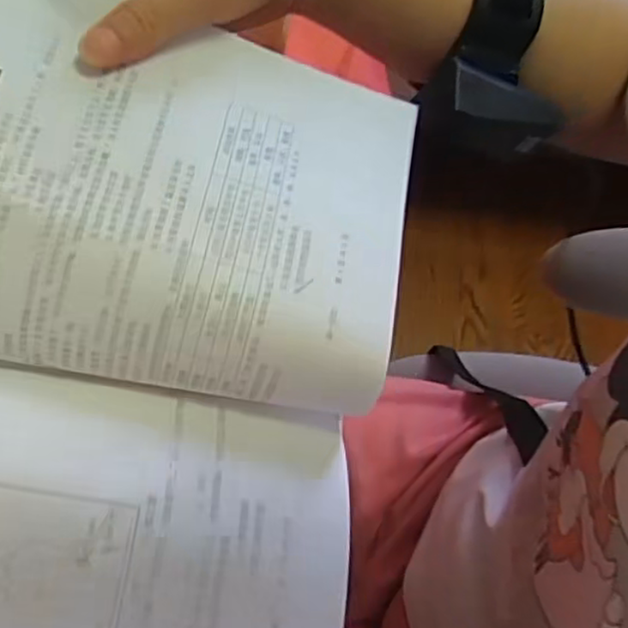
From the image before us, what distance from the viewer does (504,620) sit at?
35.5cm

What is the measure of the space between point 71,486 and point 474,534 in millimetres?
299

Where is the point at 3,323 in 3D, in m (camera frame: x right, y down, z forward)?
(-0.116, 0.004, 0.242)

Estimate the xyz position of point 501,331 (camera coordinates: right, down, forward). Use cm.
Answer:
(29.2, 2.7, 112.1)

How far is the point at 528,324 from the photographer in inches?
44.03

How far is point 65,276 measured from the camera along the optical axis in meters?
0.242

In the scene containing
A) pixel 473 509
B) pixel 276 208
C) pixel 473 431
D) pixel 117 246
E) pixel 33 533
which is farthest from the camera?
pixel 473 431

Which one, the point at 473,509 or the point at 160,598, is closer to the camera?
the point at 160,598

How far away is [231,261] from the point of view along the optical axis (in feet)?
0.842

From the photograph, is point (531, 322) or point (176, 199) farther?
point (531, 322)

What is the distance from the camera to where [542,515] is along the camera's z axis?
0.344m

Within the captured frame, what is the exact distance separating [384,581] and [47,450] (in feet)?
1.092

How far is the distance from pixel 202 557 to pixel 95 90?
7.28 inches

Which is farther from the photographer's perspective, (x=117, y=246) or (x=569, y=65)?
(x=569, y=65)

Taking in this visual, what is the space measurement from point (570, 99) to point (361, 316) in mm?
189

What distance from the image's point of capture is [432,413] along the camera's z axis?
552 millimetres

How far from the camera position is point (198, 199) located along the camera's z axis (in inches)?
10.28

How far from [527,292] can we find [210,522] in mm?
963

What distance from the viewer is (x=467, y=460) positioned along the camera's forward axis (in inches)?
19.93

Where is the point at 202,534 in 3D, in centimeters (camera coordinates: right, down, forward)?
(-4.0, 7.7, 23.6)

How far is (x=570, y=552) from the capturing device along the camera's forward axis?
30.1 cm

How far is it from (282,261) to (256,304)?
2.1cm

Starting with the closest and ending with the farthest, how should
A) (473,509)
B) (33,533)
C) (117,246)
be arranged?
(33,533) → (117,246) → (473,509)
